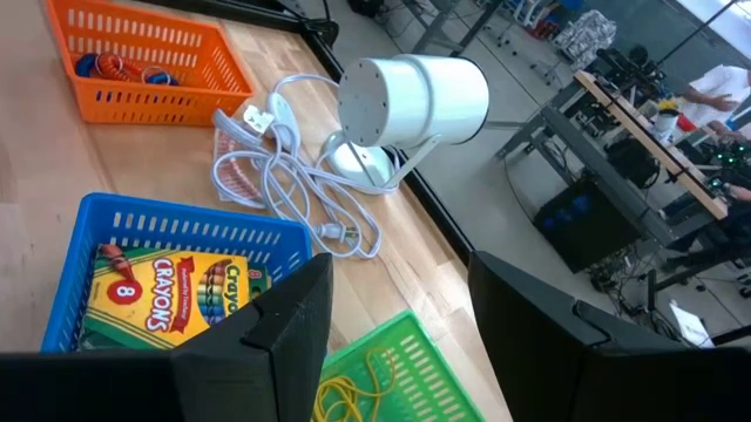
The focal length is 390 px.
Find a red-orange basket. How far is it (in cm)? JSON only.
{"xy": [148, 65], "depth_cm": 40.1}
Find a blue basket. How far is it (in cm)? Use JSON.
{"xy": [176, 253], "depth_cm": 26.7}
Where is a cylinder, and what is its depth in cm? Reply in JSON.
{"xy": [413, 104], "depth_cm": 38.8}
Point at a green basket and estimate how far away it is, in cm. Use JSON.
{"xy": [383, 363], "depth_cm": 33.6}
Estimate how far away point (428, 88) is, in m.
0.40
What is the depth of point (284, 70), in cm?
54.5
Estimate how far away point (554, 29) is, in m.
5.07
